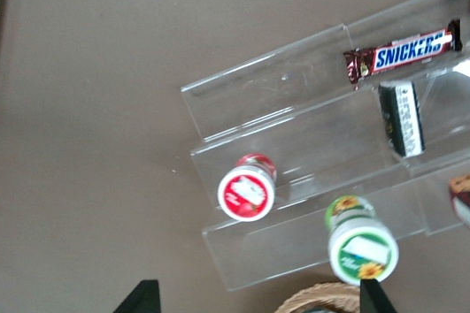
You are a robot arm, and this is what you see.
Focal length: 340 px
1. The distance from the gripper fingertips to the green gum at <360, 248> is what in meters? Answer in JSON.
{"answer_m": 0.144}
